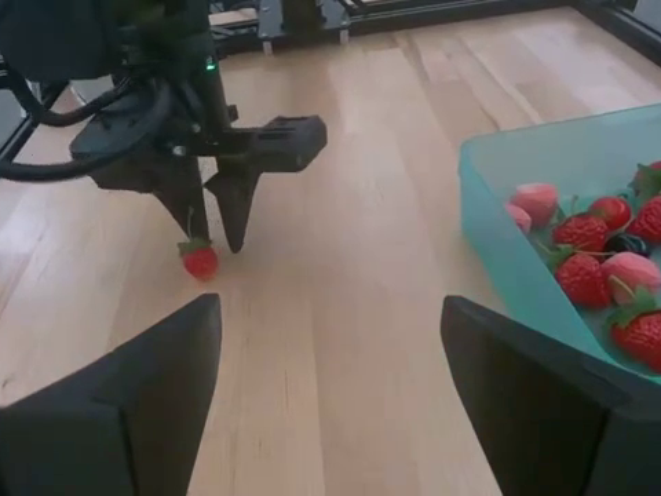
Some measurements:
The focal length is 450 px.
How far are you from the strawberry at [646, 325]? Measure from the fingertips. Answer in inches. From the end effector fingertips to the strawberry at [646, 325] it is 8.5 in.
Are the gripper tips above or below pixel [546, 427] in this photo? The gripper tips appear above pixel [546, 427] in the photo.
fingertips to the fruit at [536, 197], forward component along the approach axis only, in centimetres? For the fingertips to be even with the fruit at [536, 197], the arm must advance 20.9 cm.
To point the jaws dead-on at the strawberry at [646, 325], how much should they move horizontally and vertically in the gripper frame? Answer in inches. To line the gripper up with the strawberry at [646, 325] in its own frame, it should move 6.8 in right and 2.6 in down.
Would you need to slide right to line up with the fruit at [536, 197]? Yes
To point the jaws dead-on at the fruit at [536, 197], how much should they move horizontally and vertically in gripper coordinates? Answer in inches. Aligning the claw with the fruit at [536, 197] in the gripper's frame takes 6.2 in right and 0.9 in down.
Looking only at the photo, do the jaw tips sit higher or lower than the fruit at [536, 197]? In the photo, the jaw tips appear lower than the fruit at [536, 197].
